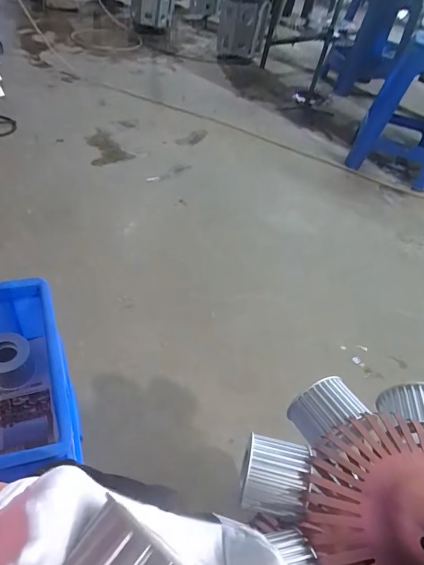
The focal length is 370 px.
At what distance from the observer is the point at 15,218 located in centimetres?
113.7

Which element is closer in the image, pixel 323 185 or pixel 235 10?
pixel 323 185

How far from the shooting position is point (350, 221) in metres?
1.443

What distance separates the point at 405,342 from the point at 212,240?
0.665m

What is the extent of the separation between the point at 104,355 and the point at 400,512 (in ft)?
2.251

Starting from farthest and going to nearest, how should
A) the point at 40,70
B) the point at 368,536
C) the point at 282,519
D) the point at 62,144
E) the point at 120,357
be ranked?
the point at 40,70, the point at 62,144, the point at 120,357, the point at 282,519, the point at 368,536

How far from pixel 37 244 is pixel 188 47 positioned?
6.144ft

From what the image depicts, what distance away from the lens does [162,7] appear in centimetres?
228.1

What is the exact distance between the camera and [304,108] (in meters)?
1.933

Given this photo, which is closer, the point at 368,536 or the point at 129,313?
the point at 368,536

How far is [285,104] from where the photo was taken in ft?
6.127

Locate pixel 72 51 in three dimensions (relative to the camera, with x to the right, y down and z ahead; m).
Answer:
(-0.823, -1.292, 2.311)

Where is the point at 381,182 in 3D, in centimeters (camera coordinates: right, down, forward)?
(63.1, -35.7, 159.1)

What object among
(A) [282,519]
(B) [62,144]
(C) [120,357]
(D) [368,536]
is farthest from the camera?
(B) [62,144]

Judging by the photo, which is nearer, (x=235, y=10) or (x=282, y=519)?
(x=282, y=519)

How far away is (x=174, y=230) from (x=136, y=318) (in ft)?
1.456

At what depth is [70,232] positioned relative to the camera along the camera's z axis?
1165 millimetres

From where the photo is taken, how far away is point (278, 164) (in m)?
1.602

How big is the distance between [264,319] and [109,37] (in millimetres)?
2056

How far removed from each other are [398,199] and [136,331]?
3.750 feet

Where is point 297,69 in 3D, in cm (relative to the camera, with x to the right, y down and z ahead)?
(39.3, -100.0, 207.7)

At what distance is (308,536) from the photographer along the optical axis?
0.944 feet

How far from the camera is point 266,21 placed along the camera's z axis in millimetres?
2229
